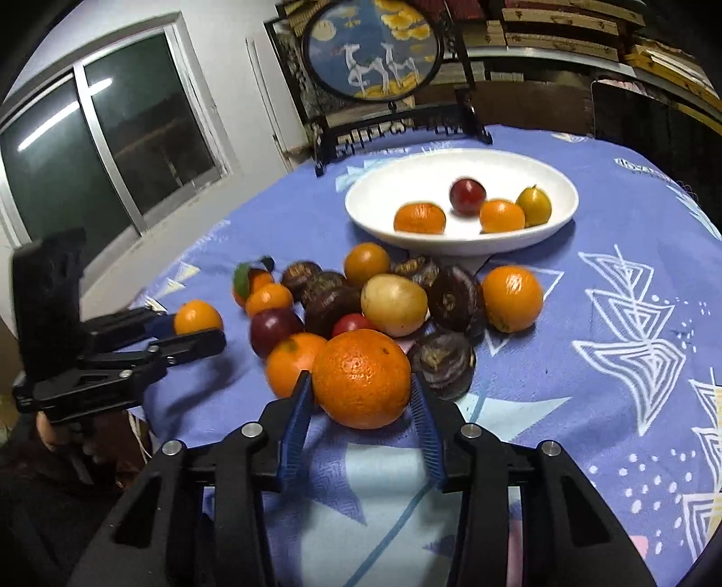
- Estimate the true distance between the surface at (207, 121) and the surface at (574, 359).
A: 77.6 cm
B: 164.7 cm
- B: 164.7 cm
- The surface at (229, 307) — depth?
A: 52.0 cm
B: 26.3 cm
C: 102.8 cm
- B: 26.3 cm
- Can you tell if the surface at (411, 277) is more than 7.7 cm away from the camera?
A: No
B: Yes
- B: Yes
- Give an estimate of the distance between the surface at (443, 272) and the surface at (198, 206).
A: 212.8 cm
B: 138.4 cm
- B: 138.4 cm
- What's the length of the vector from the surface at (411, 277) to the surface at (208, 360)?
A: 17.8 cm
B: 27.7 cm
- A: 17.8 cm
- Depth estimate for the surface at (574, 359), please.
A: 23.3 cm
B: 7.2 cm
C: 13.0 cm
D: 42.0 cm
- C: 13.0 cm
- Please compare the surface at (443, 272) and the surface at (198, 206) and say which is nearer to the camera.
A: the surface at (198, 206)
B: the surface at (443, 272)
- B: the surface at (443, 272)
